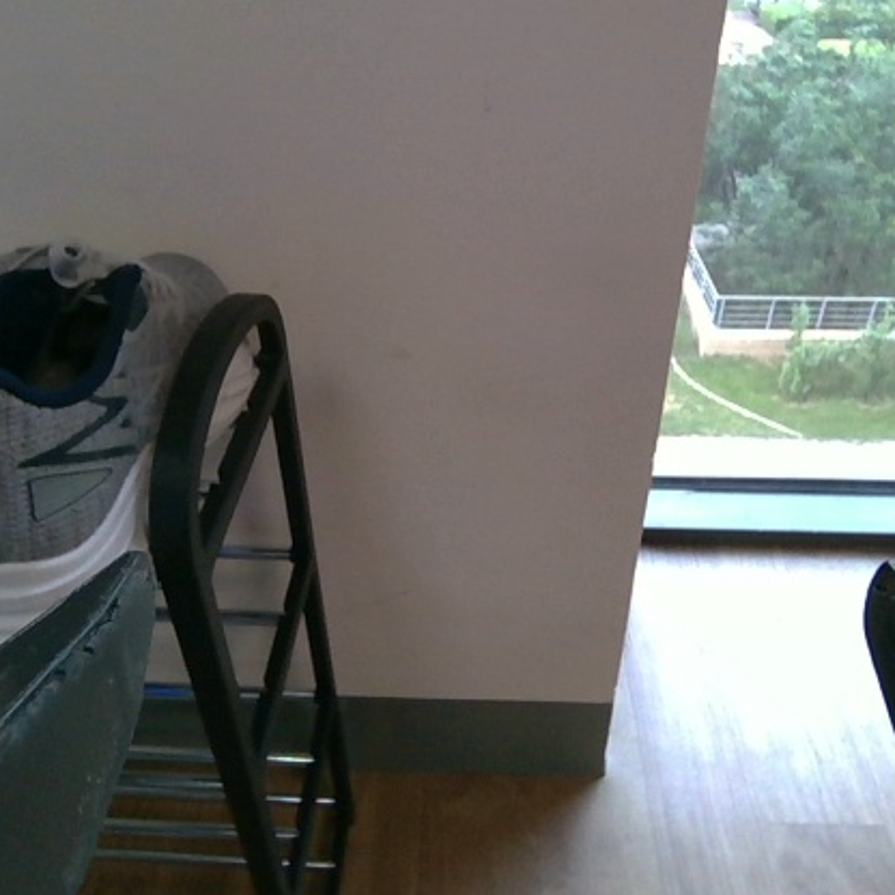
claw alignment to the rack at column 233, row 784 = left 4 inches; down 12 inches
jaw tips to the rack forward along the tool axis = 7 inches
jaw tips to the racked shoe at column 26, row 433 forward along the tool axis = 6 inches
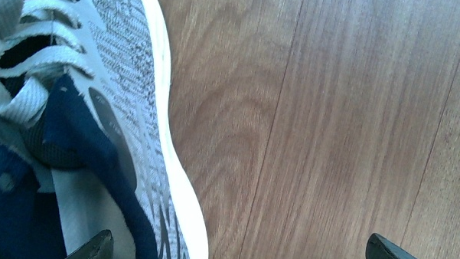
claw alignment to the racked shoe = left 2 inches; up 2 inches
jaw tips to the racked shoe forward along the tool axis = 1 inch
